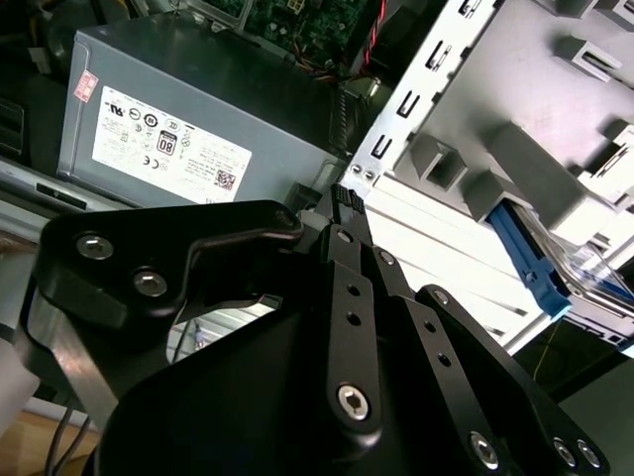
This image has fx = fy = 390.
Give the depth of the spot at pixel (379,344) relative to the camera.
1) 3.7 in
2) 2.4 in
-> 1
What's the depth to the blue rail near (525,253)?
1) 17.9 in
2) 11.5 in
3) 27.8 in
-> 2
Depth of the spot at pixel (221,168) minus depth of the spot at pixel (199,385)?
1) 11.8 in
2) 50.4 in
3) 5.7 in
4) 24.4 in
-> 3
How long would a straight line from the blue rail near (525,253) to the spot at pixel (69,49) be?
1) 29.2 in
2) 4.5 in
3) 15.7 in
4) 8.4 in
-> 3
